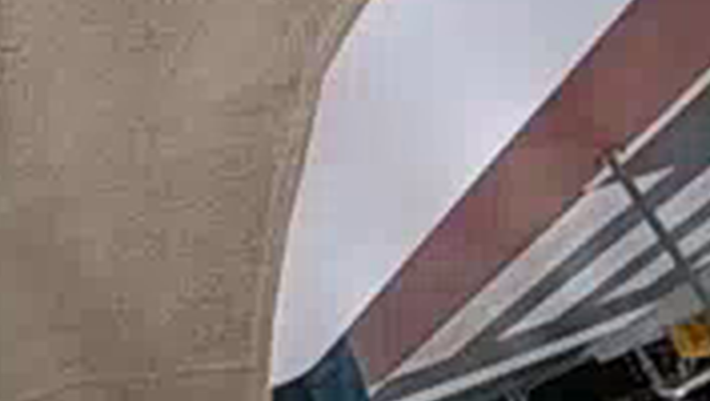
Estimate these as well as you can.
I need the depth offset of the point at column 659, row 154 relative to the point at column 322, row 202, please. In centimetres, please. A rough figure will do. It's 346cm deeper.
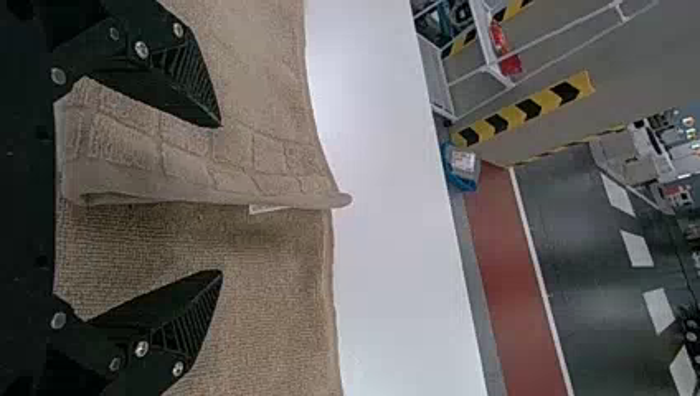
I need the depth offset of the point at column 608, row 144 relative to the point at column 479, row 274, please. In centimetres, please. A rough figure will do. It's 372cm deeper.
